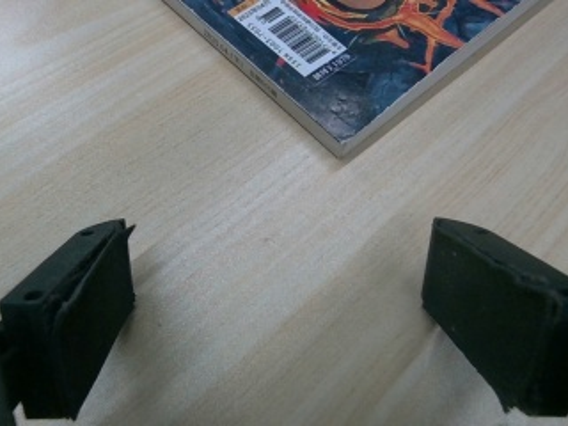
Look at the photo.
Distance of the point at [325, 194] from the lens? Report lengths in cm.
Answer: Close to 11.7 cm.
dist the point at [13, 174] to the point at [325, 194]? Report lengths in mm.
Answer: roughly 96 mm
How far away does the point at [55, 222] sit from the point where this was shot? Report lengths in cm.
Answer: The point at [55, 222] sits about 10.6 cm away.
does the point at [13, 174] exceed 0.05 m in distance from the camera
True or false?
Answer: true
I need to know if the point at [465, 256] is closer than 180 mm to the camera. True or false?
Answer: true
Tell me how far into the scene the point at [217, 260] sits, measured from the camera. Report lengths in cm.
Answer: 10.6 cm.
